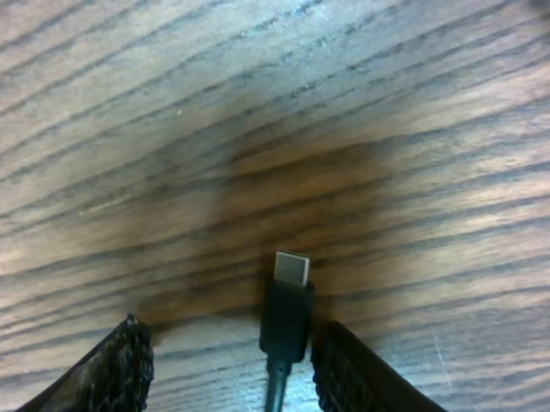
What depth does the camera see point (517,211) at in mm? A rough figure will do. Reply in plain English.
=> From the viewpoint of this photo, point (517,211) is 93 millimeters away.
How far off is point (528,158) from whoever took this picture in mm? A rough figure will do. Reply in plain English.
=> The camera sees point (528,158) at a depth of 90 millimeters.
Where along the depth axis is point (159,132), counting from the camera in mm? A rough figure will do. Reply in plain English.
=> The camera is separated from point (159,132) by 90 millimeters.
Let me know the depth of point (233,198). [mm] A rough figure will do. Reply in plain English.
=> Looking through the camera, point (233,198) is about 93 millimeters away.
does the camera sit more than 200 millimeters from point (501,367)
(yes/no)
=> No.
How far does point (130,252) lie from the point of view of this shot in mm? A rough figure will do. Reply in plain English.
=> Point (130,252) appears at a camera distance of 96 millimeters.
Give me the depth of point (426,377). [mm] A rough figure will do. Reply in plain English.
=> Measured from the camera, point (426,377) is 102 millimeters away.
